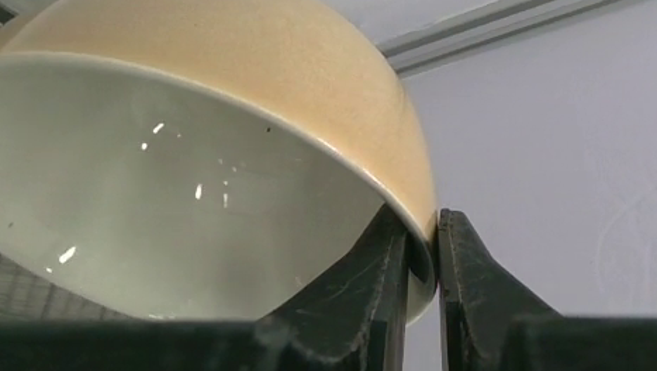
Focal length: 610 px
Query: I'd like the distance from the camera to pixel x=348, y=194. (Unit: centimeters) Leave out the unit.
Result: 18.3
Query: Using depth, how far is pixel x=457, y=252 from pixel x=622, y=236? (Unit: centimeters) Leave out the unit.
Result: 39.0
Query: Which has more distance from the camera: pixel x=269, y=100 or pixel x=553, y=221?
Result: pixel x=553, y=221
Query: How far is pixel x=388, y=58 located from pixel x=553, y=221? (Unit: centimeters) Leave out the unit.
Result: 23.7
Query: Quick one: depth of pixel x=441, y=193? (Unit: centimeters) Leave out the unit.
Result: 54.6
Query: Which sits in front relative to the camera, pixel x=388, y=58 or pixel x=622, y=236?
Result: pixel x=622, y=236
